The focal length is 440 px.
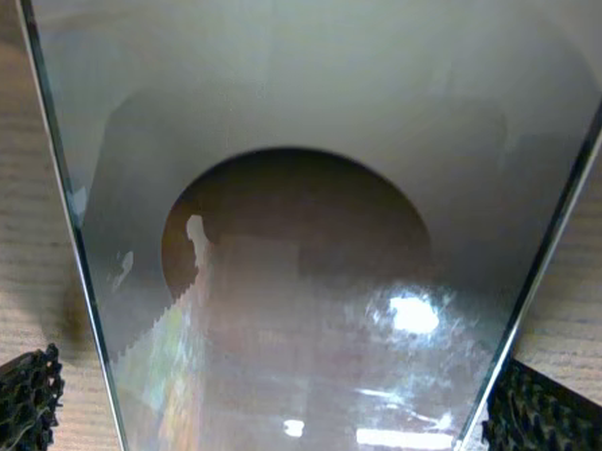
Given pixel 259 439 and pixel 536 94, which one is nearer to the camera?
pixel 536 94

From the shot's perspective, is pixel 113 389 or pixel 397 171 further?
pixel 113 389

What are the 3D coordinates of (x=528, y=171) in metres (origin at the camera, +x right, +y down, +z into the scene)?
(0.036, -0.009, 0.071)

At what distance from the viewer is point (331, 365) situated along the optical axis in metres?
0.09

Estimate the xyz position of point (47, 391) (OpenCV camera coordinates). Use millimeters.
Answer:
(-53, 35, 88)

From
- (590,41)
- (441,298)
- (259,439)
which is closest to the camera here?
(590,41)

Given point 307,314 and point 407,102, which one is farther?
point 307,314

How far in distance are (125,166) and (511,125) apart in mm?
61

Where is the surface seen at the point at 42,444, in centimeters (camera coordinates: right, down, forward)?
(-5.3, 4.5, 8.6)

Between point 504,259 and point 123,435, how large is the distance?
99mm

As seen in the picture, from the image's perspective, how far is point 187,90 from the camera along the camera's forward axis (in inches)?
2.58

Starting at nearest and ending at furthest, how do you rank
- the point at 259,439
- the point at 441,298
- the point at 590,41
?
the point at 590,41, the point at 441,298, the point at 259,439

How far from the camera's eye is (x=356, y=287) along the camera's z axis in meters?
0.08

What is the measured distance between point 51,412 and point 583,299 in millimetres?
110

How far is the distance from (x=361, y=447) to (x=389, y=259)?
2.20 inches

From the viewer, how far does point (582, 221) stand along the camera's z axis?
0.08 meters

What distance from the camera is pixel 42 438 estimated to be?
0.09 meters

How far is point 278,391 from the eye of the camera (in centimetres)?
9.8

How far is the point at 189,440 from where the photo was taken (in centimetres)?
10.9

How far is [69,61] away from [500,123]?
0.07 m

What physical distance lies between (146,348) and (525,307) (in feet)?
0.26

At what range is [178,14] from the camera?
0.06 meters

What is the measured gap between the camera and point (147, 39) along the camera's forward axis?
0.204 ft
